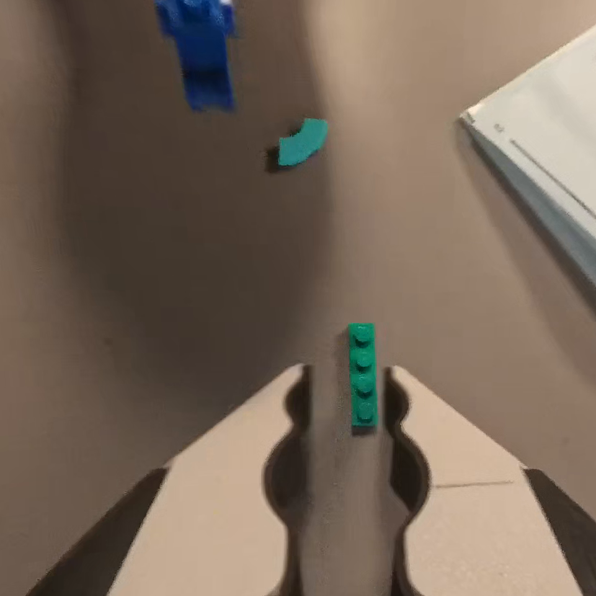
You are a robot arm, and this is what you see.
Query: What's the depth of the green plate near <363, 374> in this frame? Give it in mm. Format: JSON
Result: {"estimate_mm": 151}
Query: Is point <137, 520> or point <492, 351> the nearer one? Format: JSON
Result: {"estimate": "point <137, 520>"}
Query: I'd like the distance from the camera to point <448, 193>. Give it in mm. Format: JSON
Result: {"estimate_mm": 180}
Query: In this image, which is closer: point <72, 413> or point <266, 202>? Format: JSON
Result: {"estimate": "point <72, 413>"}
Query: Roughly how far is the green plate near <363, 374> from point <315, 54> in the actual scene? Give it in mm. Format: JSON
Result: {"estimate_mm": 114}
